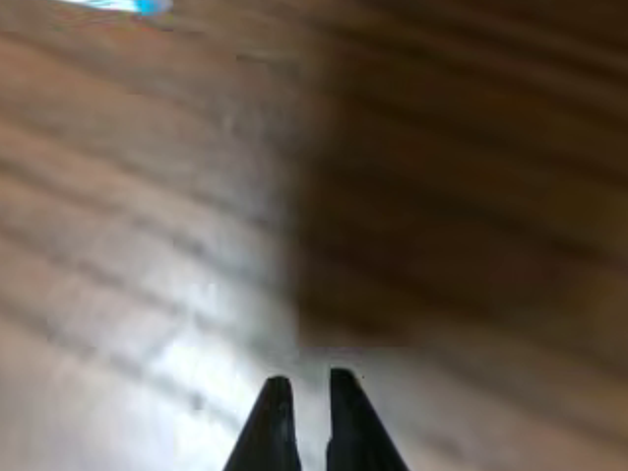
Operator: please estimate depth for the spot at <623, 300>
Robot: 10.3 centimetres
Operator: Is the spot at <215, 62> less than 4 centimetres out from the lens? Answer yes or no.
Robot: no
Operator: i need the depth for the spot at <371, 349>
Robot: 11.0 centimetres
Operator: The spot at <461, 69> is how far from the camera?
Robot: 9.7 centimetres
Operator: how far away is the spot at <107, 56> from the camera in this shot
Robot: 10.1 centimetres
Operator: Is the spot at <617, 217> nearer than 20 centimetres to the camera or not? Answer yes or no.
Robot: yes
